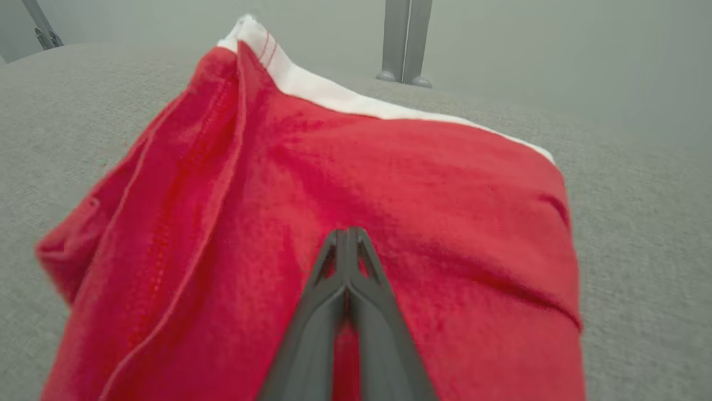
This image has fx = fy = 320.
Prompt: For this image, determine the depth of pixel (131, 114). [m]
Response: 0.241 metres.

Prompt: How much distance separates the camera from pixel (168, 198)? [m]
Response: 0.116 metres.

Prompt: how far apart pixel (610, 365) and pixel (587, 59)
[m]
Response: 0.489 metres.

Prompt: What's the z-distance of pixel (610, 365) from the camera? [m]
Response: 0.117 metres.

